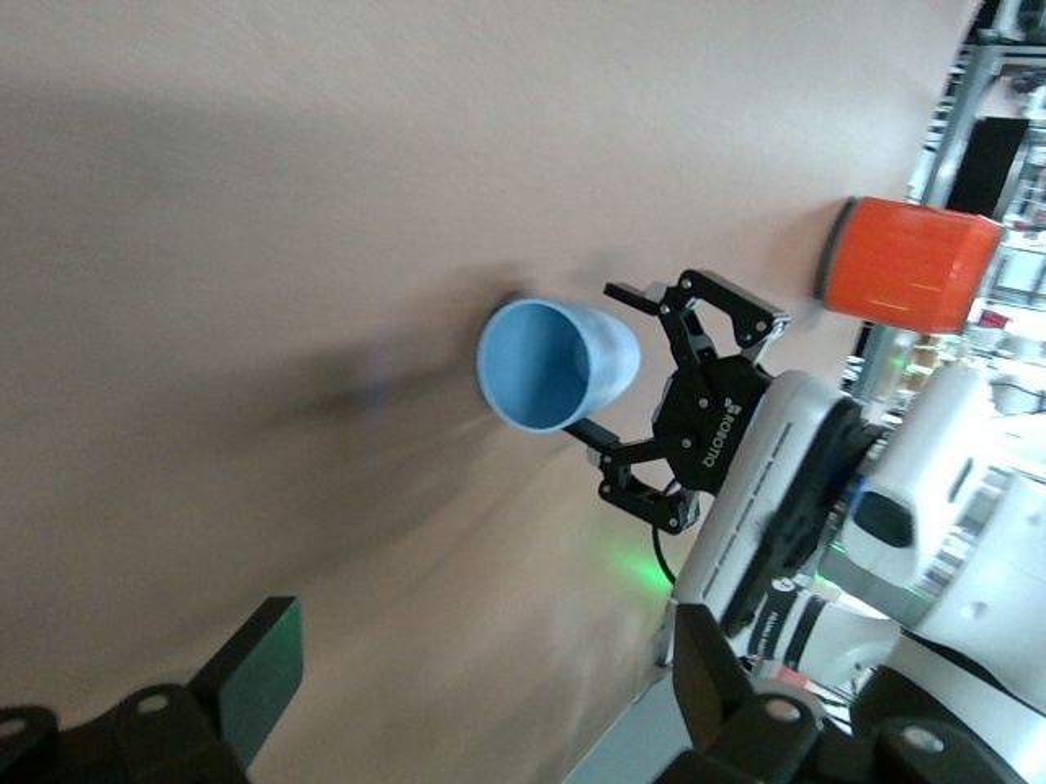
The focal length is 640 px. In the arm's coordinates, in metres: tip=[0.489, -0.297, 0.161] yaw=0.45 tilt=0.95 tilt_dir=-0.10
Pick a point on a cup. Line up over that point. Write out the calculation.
Cup: at (553, 361)
Spot straight below the gripper: (190, 426)
Error right in the image ≈ 0.224 m
Error up in the image ≈ -0.055 m (as if seen from straight overhead; perspective puts the point's pixel above the landing spot)
Image right, in the arm's axes = (cos(yaw), sin(yaw)) = (cos(0.45), sin(0.45)) = (0.900, 0.435)
Image up, in the arm's axes = (-sin(yaw), cos(yaw)) = (-0.435, 0.900)
Move = error right × image right + error up × image up = 0.224 × (0.900, 0.435) + (-0.055) × (-0.435, 0.900) = (0.226, 0.048) m
New position = tip + move = (0.489, -0.297) + (0.226, 0.048) = (0.715, -0.249) m
Length of the move = √(0.226² + 0.048²) = 0.231 m
Lined up already (within 0.02 m)? 0.231 ≥ 0.02, so no
